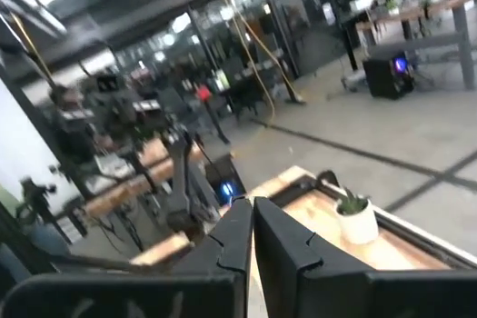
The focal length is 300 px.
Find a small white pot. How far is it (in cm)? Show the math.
Position in the image: (359, 226)
Edges: (340, 230), (375, 219)
Size in the image = √((375 - 340)² + (230 - 219)²) = 37 px
Physical size ≈ 7.2 cm
Distance from the camera = focal length × physical size / size in the image = 300 × 7.2 / 37 = 58.4 cm
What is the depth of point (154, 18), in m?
4.30
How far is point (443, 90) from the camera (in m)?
3.09
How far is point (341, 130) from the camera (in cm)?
332.7
